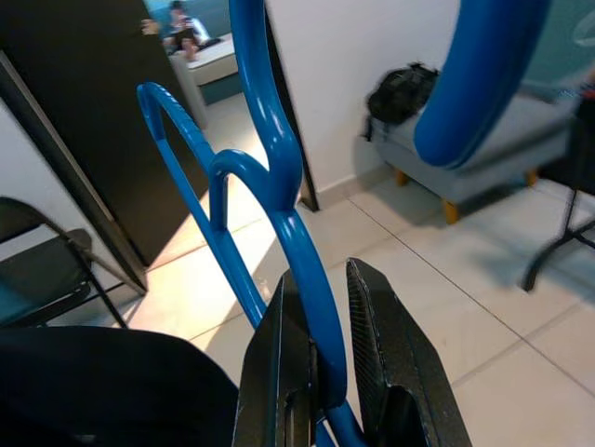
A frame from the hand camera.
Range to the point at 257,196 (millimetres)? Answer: about 83 millimetres
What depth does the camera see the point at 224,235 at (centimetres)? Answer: about 14.6 centimetres
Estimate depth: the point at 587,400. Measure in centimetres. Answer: about 74.4 centimetres
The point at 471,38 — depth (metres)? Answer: about 0.059 metres
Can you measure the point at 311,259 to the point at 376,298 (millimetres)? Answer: about 18 millimetres
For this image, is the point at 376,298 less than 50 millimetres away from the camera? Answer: no
